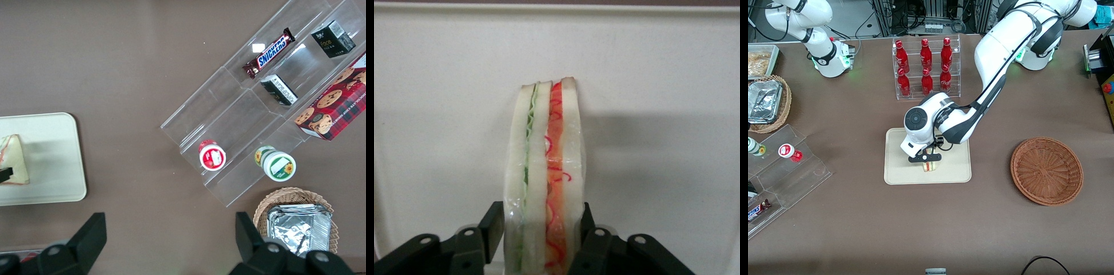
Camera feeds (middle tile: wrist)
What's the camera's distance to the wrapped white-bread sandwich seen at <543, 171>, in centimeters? 13.5 centimeters
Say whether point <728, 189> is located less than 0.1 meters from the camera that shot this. no
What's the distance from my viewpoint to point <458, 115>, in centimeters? 20.2 centimeters
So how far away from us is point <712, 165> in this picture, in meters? 0.202 meters
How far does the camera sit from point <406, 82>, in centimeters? 19.7 centimeters
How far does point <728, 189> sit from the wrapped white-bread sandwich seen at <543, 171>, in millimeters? 185 millimeters
